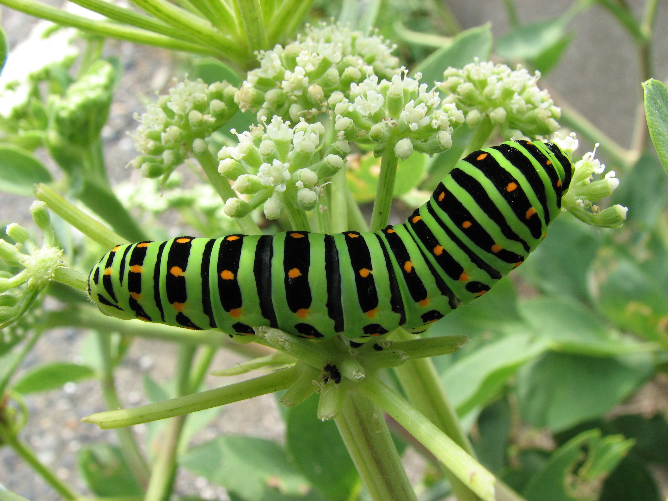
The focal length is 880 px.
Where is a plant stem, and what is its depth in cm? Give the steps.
Pixel: (196, 401)
Edges: (83, 421), (298, 375)
Apparent span = √((298 - 83)² + (421 - 375)²) = 220 px
Real span ≈ 1.9 cm
Depth = focal length · real span / apparent span = 880 · 1.9 / 220 = 7.6 cm
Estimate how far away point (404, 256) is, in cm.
8.0
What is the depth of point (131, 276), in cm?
8.1
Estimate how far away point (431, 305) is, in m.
0.081
